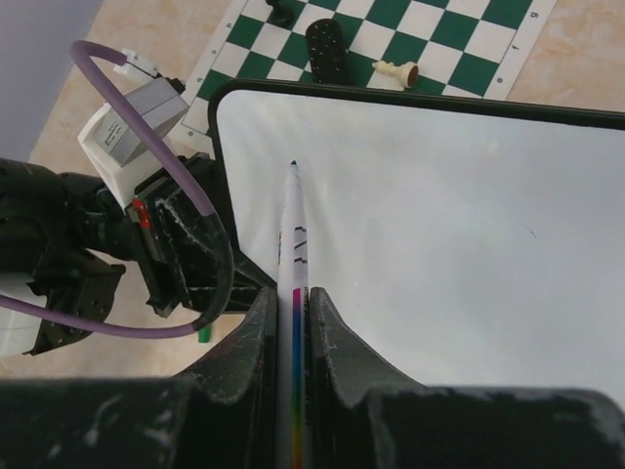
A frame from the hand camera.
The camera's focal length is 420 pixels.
Distance of the surface at (9, 173) from the lens?
257 mm
distance from camera to the surface at (92, 335)?
476 mm
Let me check the distance from the surface at (554, 64) to the surface at (235, 351).
434 mm
What's the depth to the surface at (4, 52)?
525 mm
Compute the depth of the surface at (80, 167) in camera coordinates.
524 mm
What is the direct line distance between the surface at (80, 167) and the surface at (9, 173)?
290 mm
What is the true 3D distance from the surface at (4, 52) to the surface at (523, 242)?
630 mm
Estimate the distance between the camera and the surface at (235, 351).
86 mm
